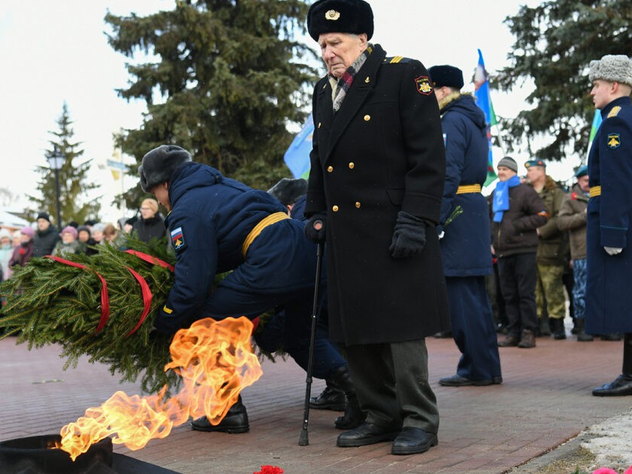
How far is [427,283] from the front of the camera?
15.3ft

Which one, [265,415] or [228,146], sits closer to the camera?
[265,415]

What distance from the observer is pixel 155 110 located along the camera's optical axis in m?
24.2

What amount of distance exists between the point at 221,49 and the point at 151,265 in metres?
20.3

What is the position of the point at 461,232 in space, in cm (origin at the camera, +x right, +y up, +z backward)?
(111, 3, -694)

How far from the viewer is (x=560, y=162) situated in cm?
2224

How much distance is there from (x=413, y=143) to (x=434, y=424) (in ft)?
4.79

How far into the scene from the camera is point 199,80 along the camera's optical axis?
25.4 m

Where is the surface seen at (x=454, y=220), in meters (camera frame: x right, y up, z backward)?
(1.06, 0.13, -6.96)

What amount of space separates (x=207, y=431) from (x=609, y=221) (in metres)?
3.05

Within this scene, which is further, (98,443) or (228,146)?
(228,146)

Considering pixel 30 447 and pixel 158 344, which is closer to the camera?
pixel 30 447

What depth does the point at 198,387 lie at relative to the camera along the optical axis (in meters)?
4.32

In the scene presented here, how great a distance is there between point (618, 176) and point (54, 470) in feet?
15.1

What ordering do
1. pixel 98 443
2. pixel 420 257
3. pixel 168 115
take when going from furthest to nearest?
pixel 168 115 > pixel 420 257 > pixel 98 443

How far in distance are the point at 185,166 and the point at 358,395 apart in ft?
5.42

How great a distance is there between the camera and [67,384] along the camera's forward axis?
8312mm

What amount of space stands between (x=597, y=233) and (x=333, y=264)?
253cm

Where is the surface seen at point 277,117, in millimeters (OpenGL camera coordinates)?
(-1056, 3283, -24899)

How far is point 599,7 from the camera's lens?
19.2 metres

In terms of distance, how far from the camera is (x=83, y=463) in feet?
9.66

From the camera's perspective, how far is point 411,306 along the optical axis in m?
4.62

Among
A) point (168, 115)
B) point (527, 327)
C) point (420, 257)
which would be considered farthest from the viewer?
point (168, 115)
